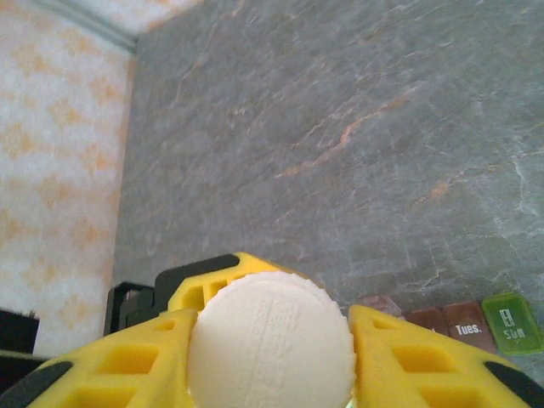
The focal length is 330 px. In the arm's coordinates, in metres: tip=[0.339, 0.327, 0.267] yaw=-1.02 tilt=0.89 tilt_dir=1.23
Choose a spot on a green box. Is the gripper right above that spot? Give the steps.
Green box: pixel (512, 325)
Where the gripper would land: (276, 326)
Gap right in the image: about 0.043 m
Gap up in the image: about -0.025 m
Image right, in the arm's axes = (cos(yaw), sin(yaw)) = (cos(-1.02), sin(-1.02)) = (0.523, -0.852)
Image up, in the arm's axes = (-sin(yaw), cos(yaw)) = (0.852, 0.523)
Move = gap right * image right + gap up * image up = 0.043 * (0.523, -0.852) + (-0.025) * (0.852, 0.523) = (0.001, -0.050) m
Goal = tip + move = (0.339, 0.327) + (0.001, -0.050) = (0.340, 0.277) m
Length of the move = sqrt(0.001^2 + (-0.050)^2) = 0.050 m
Lined up (within 0.02 m)? 0.050 >= 0.02, so no
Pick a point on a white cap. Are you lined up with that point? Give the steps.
White cap: pixel (270, 346)
Where the gripper would land: (276, 326)
Gap right in the image: about 0.009 m
Gap up in the image: about -0.002 m
Image right, in the arm's axes = (cos(yaw), sin(yaw)) = (cos(-1.02), sin(-1.02)) = (0.523, -0.852)
Image up, in the arm's axes = (-sin(yaw), cos(yaw)) = (0.852, 0.523)
Move = gap right * image right + gap up * image up = 0.009 * (0.523, -0.852) + (-0.002) * (0.852, 0.523) = (0.003, -0.009) m
Goal = tip + move = (0.339, 0.327) + (0.003, -0.009) = (0.342, 0.318) m
Length of the move = sqrt(0.003^2 + (-0.009)^2) = 0.009 m
Lined up (within 0.02 m)? 0.009 < 0.02, so yes
